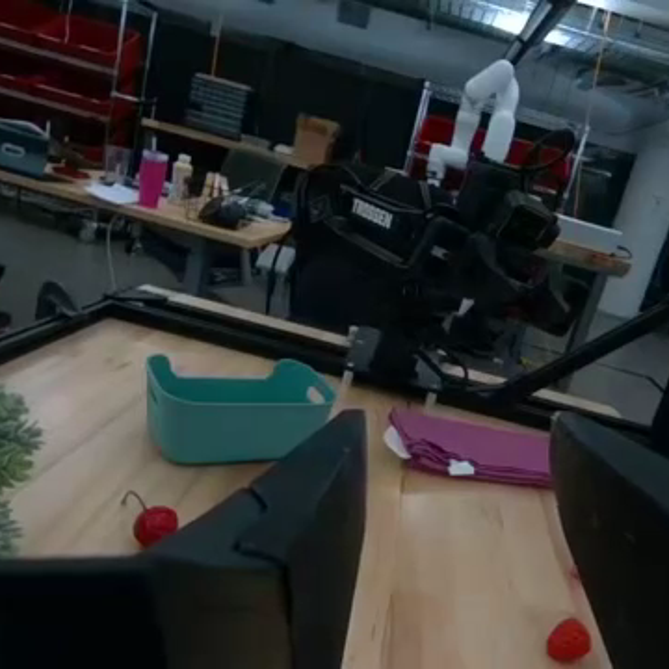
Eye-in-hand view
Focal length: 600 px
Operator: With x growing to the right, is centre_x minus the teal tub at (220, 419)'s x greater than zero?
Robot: yes
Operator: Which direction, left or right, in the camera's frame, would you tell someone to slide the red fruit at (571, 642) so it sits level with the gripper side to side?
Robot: left
